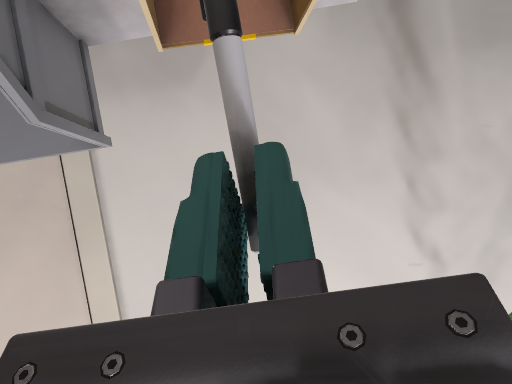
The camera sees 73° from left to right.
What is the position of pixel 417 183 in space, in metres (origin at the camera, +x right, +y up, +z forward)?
(0.375, 0.020, 0.808)

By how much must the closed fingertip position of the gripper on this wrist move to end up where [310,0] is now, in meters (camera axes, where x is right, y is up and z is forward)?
(0.047, 0.155, 0.154)

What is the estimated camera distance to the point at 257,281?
0.806 m

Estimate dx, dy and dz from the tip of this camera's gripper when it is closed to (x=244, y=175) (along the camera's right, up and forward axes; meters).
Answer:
(-0.002, 0.005, 0.003)

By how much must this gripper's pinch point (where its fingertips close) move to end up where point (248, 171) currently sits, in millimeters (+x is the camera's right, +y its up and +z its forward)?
(-1, 6, 2)

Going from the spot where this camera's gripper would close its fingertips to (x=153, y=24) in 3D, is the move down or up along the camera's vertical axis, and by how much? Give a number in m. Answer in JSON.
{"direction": "up", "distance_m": 0.131}

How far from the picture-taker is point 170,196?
0.797 metres

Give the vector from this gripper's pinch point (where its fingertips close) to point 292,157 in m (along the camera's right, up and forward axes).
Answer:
(0.086, 0.077, 0.669)

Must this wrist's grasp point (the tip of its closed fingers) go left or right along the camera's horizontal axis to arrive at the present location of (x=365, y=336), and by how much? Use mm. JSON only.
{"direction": "right", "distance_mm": 21}

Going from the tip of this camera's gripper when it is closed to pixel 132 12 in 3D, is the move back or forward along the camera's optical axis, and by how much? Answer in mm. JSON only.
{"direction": "forward", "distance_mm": 299}

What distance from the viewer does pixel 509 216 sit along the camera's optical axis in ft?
2.673

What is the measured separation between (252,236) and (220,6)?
0.088 metres

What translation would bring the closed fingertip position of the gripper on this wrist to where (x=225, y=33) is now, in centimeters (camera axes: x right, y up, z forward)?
(-0.9, 5.8, 0.0)

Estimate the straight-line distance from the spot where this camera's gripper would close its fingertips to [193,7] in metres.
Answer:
0.266

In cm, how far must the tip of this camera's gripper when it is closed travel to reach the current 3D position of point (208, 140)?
68.3

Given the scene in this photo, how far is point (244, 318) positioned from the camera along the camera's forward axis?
0.214 feet

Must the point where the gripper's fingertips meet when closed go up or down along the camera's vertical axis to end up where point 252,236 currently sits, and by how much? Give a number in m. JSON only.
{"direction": "down", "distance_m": 0.019}

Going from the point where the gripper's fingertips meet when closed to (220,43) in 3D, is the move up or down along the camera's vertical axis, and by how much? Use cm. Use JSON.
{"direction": "up", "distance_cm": 5.4}
